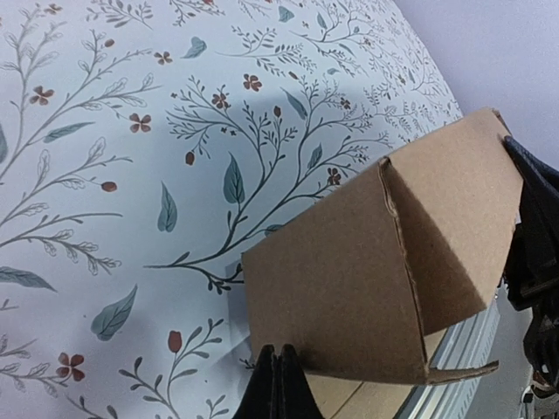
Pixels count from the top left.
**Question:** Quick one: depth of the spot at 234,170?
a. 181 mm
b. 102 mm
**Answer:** a. 181 mm

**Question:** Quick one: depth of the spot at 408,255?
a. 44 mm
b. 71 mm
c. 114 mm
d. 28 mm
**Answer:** b. 71 mm

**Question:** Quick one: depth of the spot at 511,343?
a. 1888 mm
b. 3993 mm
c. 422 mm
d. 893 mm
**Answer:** c. 422 mm

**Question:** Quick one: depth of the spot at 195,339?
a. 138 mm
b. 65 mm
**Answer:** a. 138 mm

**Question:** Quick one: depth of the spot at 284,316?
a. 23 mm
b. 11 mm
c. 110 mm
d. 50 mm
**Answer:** c. 110 mm

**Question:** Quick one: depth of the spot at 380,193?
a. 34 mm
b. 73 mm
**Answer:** b. 73 mm

